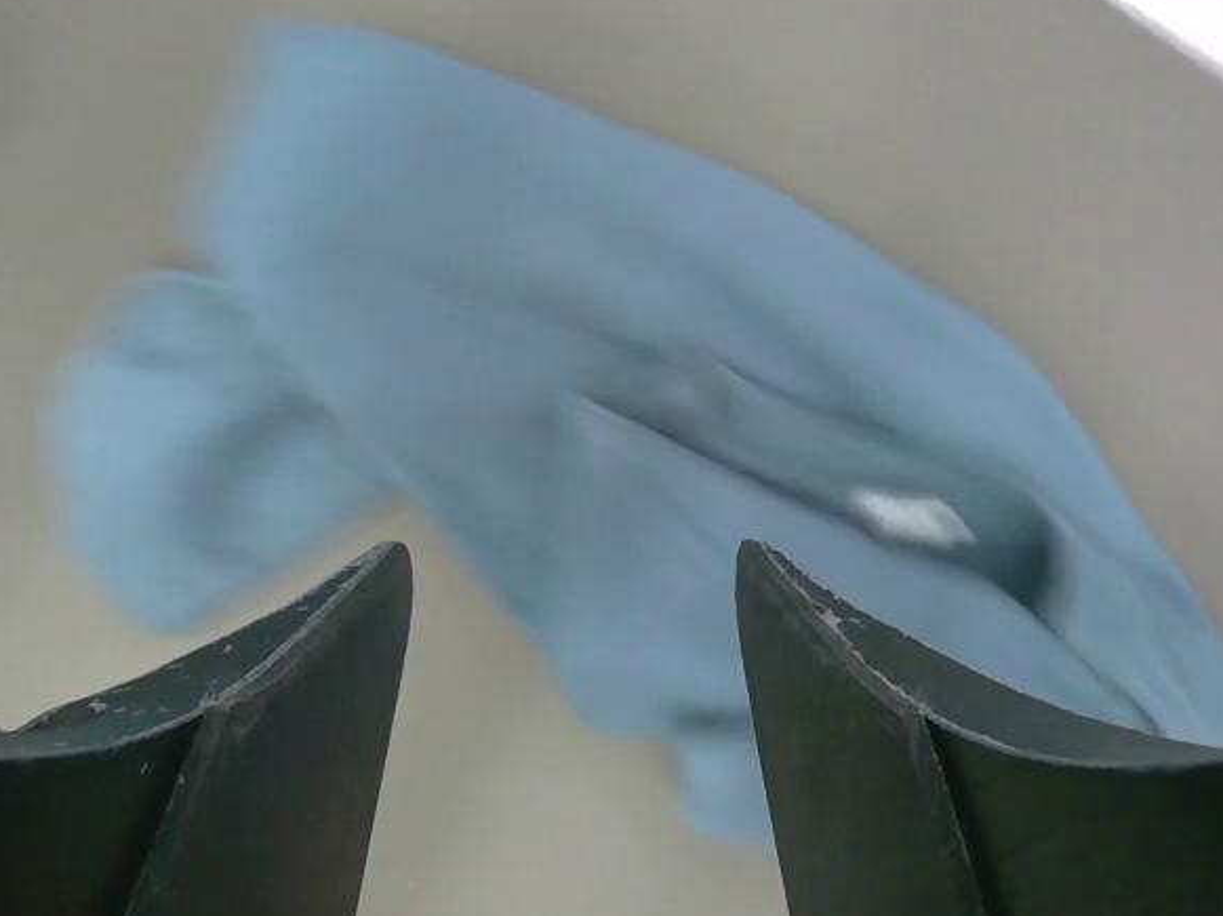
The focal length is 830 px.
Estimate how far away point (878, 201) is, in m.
0.328
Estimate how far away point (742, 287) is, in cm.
32.4
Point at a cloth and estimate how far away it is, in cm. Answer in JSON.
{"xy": [483, 302], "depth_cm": 32.0}
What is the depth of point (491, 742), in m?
0.310
